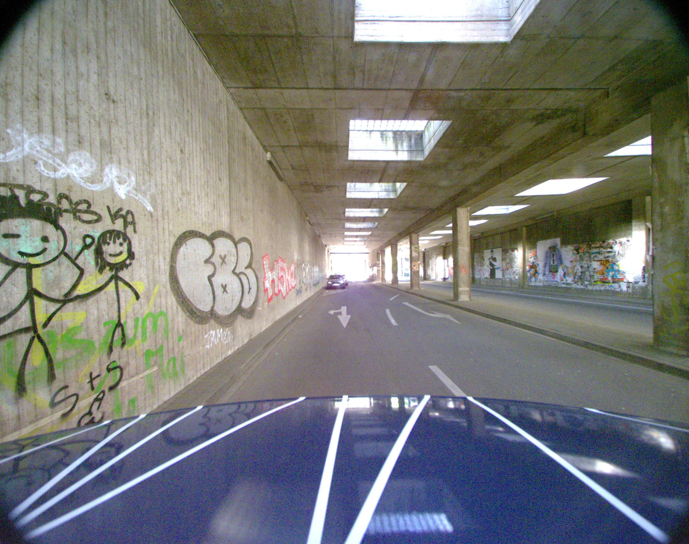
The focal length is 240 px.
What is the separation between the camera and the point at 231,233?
184 inches

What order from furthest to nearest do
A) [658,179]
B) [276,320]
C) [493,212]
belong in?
1. [493,212]
2. [276,320]
3. [658,179]

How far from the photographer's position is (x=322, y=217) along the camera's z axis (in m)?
14.6

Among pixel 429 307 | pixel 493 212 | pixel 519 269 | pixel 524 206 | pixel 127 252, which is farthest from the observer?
pixel 519 269

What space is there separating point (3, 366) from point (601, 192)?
17.0 m

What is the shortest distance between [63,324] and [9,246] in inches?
24.9

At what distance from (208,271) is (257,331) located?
2489 mm

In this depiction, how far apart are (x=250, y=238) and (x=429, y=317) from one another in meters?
6.27

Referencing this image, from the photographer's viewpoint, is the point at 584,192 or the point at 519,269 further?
the point at 519,269

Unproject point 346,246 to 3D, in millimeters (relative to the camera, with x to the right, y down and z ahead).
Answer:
(60, -3928, 33684)

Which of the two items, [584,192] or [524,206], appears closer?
[584,192]

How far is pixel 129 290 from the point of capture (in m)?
2.41

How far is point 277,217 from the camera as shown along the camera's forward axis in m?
8.01

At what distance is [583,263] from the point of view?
44.3 feet

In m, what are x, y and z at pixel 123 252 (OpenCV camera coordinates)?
(-2.18, -0.22, 2.36)

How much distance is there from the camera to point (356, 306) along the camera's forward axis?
455 inches

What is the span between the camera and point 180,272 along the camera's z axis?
3.18m

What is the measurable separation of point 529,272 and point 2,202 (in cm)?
2212

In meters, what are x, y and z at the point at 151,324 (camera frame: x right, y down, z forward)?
(-2.15, 0.55, 2.67)

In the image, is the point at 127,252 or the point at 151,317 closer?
the point at 127,252

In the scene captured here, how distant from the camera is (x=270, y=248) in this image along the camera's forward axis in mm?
7097

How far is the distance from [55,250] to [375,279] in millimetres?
36467

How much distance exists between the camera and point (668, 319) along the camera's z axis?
3708 millimetres
